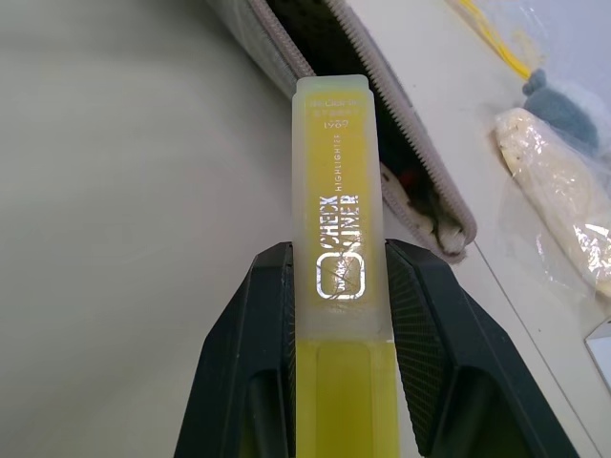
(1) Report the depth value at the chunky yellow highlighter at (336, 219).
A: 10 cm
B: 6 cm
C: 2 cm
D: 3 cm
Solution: A
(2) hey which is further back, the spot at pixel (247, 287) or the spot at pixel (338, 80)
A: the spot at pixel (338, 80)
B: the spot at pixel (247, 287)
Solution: A
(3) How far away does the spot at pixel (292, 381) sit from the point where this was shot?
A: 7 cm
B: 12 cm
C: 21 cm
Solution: A
